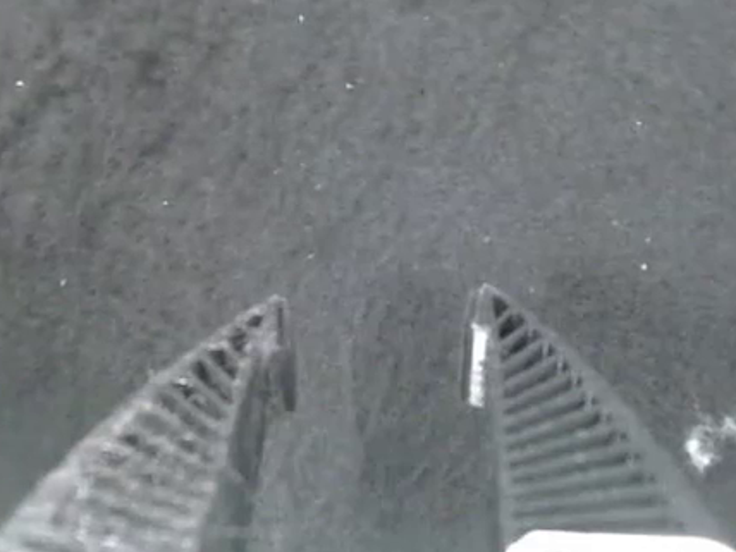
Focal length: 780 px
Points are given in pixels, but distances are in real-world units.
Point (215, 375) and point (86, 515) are 3 centimeters apart.
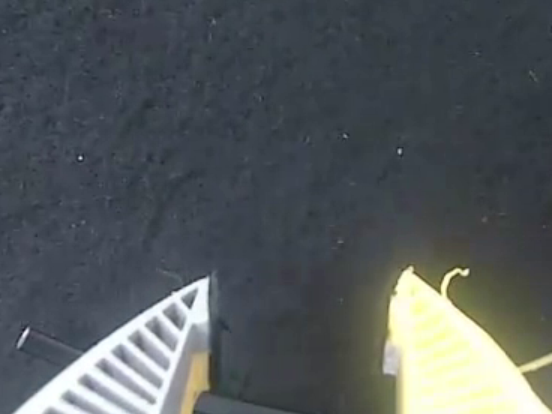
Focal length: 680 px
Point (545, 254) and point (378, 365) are 6 centimeters apart.
